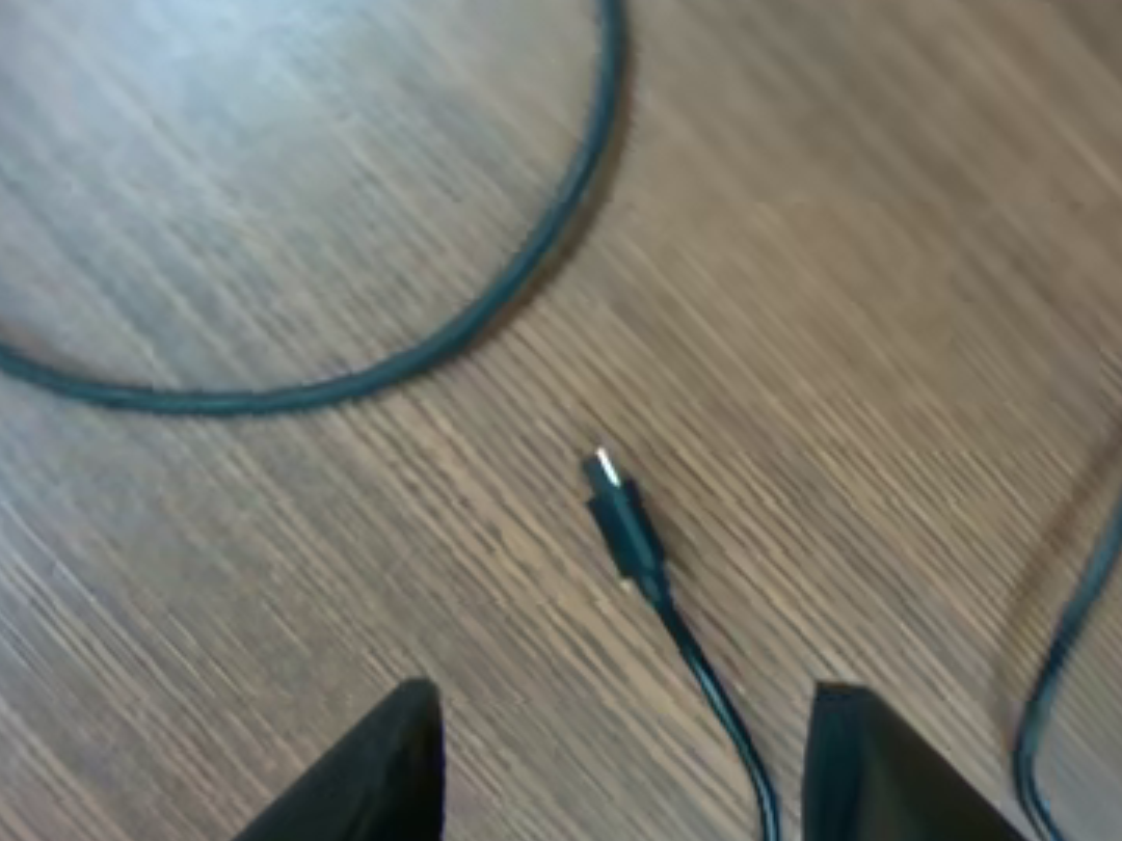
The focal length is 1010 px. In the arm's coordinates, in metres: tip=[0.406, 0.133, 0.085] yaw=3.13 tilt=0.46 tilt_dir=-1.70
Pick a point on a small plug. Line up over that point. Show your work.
Small plug: at (621, 515)
Going straight down, the gripper lands at: (614, 567)
Offset right in the picture ≈ 0.001 m
Offset up in the picture ≈ 0.009 m
Picture right, in the arm's axes = (cos(yaw), sin(yaw)) = (cos(3.13), sin(3.13)) = (-1.000, 0.012)
Picture up, in the arm's axes = (-sin(yaw), cos(yaw)) = (-0.012, -1.000)
Move = offset right × picture right + offset up × picture up = 0.001 × (-1.000, 0.012) + 0.009 × (-0.012, -1.000) = (-0.001, -0.009) m
Goal = tip + move = (0.406, 0.133) + (-0.001, -0.009) = (0.405, 0.124) m
Length of the move = √((-0.001)² + (-0.009)²) = 0.009 m
Lined up to begin with (within 0.02 m)? 0.009 < 0.02, so yes
